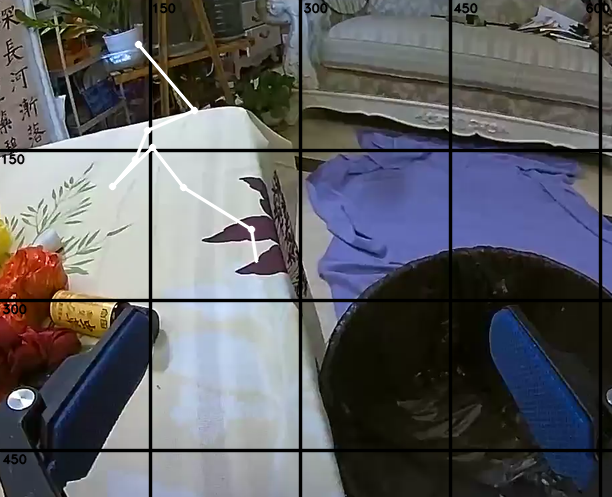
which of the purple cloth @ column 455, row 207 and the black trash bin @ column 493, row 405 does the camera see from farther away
the purple cloth
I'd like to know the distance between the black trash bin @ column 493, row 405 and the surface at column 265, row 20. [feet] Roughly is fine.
about 6 ft
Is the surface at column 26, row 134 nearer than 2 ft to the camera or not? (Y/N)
N
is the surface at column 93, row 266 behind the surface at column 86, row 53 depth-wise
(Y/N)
N
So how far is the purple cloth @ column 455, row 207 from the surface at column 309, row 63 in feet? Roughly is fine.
about 3 ft
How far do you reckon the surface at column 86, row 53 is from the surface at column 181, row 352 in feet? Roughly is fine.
about 5 ft
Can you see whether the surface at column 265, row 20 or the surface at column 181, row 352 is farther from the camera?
the surface at column 265, row 20
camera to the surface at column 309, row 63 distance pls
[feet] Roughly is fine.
about 5 ft
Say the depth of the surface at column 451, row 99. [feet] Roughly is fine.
about 5 ft
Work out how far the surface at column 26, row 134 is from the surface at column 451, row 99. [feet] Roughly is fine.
about 5 ft
